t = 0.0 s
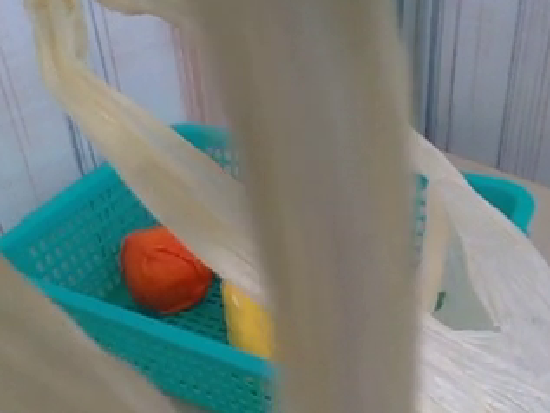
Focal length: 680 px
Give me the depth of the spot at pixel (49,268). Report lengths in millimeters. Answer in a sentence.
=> The camera sees the spot at pixel (49,268) at a depth of 540 mm.
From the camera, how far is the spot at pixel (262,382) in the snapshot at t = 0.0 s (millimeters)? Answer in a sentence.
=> The distance between the lens and the spot at pixel (262,382) in the snapshot at t = 0.0 s is 393 mm.
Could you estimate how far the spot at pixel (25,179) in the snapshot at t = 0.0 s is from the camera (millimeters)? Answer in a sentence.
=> The z-distance from the camera to the spot at pixel (25,179) in the snapshot at t = 0.0 s is 578 mm.
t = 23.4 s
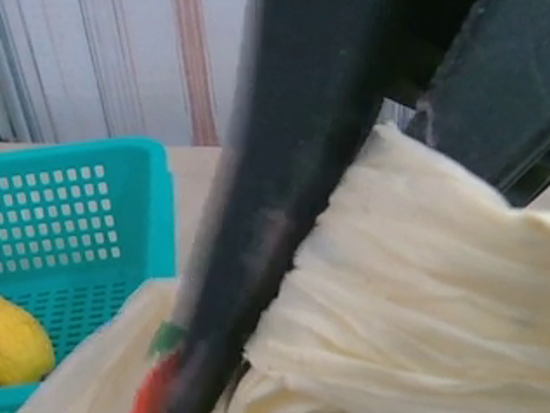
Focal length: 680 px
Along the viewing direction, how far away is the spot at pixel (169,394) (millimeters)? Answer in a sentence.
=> The picture puts the spot at pixel (169,394) at a depth of 81 mm.
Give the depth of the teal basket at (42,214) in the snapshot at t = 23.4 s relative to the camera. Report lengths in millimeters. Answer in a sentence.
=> The teal basket at (42,214) in the snapshot at t = 23.4 s has a depth from the camera of 527 mm.
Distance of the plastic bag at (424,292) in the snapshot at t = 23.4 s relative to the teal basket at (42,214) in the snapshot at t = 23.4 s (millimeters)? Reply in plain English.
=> Straight-line distance, the teal basket at (42,214) in the snapshot at t = 23.4 s to the plastic bag at (424,292) in the snapshot at t = 23.4 s: 502 mm.
